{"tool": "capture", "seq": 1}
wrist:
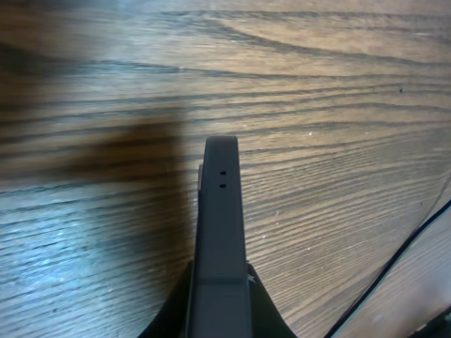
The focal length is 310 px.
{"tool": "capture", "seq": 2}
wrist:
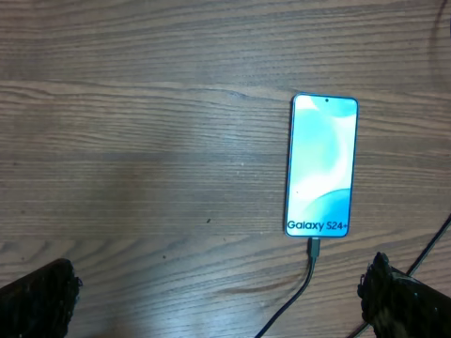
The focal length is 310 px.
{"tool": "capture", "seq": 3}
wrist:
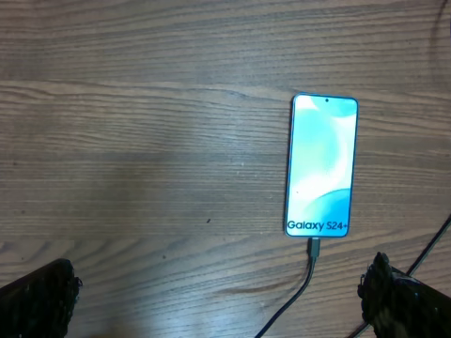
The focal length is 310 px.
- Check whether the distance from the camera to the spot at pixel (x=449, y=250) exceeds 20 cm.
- yes
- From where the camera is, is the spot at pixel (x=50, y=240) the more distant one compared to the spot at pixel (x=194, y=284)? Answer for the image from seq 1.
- yes
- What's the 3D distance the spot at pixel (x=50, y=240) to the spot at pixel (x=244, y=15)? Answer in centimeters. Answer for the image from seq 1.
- That's roughly 9.5 cm.
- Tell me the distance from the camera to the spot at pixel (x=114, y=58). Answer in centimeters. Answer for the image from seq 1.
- It's 8.4 cm away.
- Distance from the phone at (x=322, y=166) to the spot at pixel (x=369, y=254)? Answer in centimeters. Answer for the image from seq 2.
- About 12.6 cm.
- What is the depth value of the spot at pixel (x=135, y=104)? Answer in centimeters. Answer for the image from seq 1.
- 9.2 cm.
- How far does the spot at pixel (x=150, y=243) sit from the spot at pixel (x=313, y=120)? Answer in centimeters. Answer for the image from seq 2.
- roughly 22.2 cm
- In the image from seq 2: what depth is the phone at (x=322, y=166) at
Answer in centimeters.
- Approximately 33.9 cm.
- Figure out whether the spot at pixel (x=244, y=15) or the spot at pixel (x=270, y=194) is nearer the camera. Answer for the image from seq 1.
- The spot at pixel (x=244, y=15).
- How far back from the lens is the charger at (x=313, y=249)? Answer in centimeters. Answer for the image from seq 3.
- It's 34.6 cm away.
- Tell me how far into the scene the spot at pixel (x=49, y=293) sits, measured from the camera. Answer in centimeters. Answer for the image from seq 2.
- Looks like 8.2 cm.
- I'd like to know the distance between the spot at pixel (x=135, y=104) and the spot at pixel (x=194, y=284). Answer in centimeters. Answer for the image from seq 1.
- That's roughly 5.6 cm.
